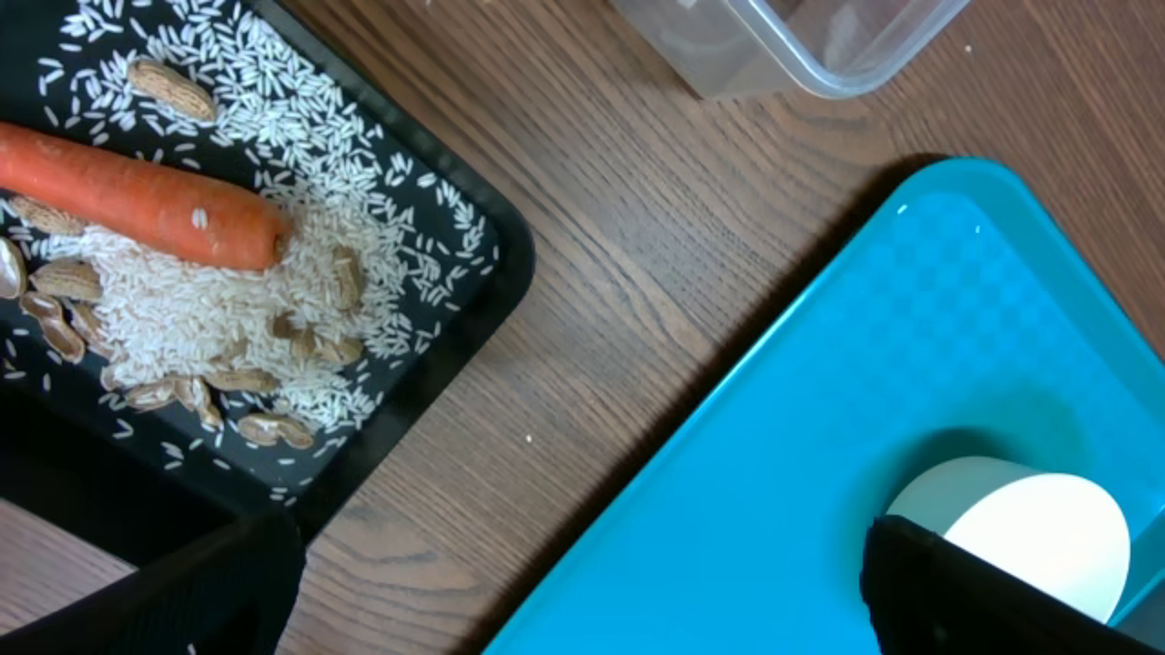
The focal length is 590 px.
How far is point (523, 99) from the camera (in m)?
0.238
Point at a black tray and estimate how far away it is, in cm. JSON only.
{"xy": [237, 490], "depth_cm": 24.8}
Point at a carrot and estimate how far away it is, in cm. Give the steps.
Location: (151, 201)
Opposite edges: (127, 236), (147, 162)
Apparent size = sqrt((147 - 127)**2 + (236 - 162)**2) = 77 px
Actual size ~ 2.6 cm
Distance from the camera = focal length * actual size / apparent size = 590 * 2.6 / 77 = 19.9 cm
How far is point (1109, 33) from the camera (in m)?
0.280
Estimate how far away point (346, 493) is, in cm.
24.5
